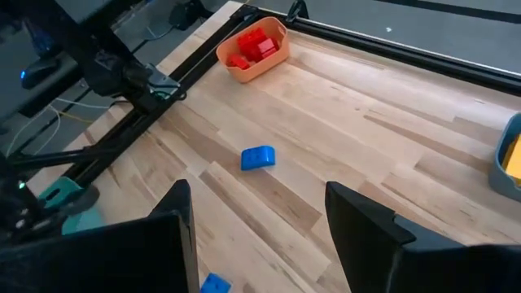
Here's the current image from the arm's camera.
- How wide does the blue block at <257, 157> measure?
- 1.5 inches
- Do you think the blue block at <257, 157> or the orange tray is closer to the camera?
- the blue block
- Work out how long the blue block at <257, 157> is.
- 2.4 inches
